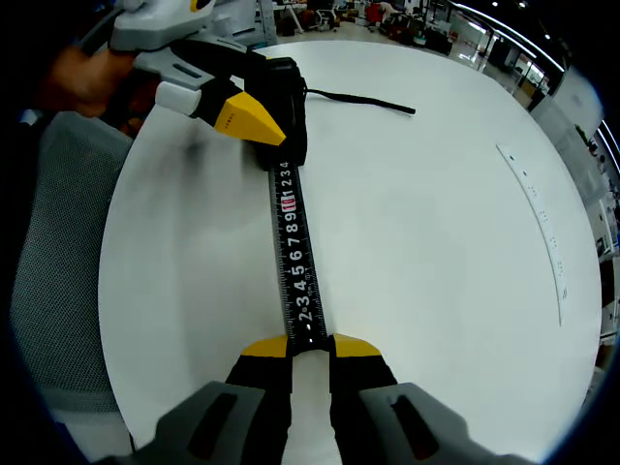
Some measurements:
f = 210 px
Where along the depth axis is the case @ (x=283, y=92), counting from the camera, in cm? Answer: 11.8 centimetres
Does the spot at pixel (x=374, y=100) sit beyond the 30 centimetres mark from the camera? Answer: no
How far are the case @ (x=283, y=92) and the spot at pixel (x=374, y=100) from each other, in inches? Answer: 5.9 inches
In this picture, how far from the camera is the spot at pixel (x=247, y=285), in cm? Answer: 13.9 centimetres
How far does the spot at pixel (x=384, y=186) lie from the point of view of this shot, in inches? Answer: 6.5 inches
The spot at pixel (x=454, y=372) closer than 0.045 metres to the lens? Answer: no
